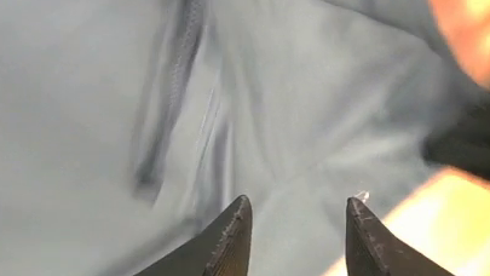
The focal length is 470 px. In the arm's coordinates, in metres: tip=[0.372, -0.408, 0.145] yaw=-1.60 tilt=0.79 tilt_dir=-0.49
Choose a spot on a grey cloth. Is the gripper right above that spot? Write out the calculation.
Grey cloth: pixel (76, 144)
Going straight down, the gripper lands at: (202, 142)
Gap right in the image ≈ -0.066 m
Gap up in the image ≈ 0.003 m
Image right, in the arm's axes = (cos(yaw), sin(yaw)) = (cos(-1.60), sin(-1.60)) = (-0.029, -1.000)
Image up, in the arm's axes = (-sin(yaw), cos(yaw)) = (1.000, -0.029)
Move = gap right · image right + gap up · image up = -0.066 · (-0.029, -1.000) + 0.003 · (1.000, -0.029) = (0.005, 0.066) m
Goal = tip + move = (0.372, -0.408) + (0.005, 0.066) = (0.377, -0.342) m
Length of the move = √(0.005² + 0.066²) = 0.066 m
Lined up (within 0.02 m)? 0.066 ≥ 0.02, so no
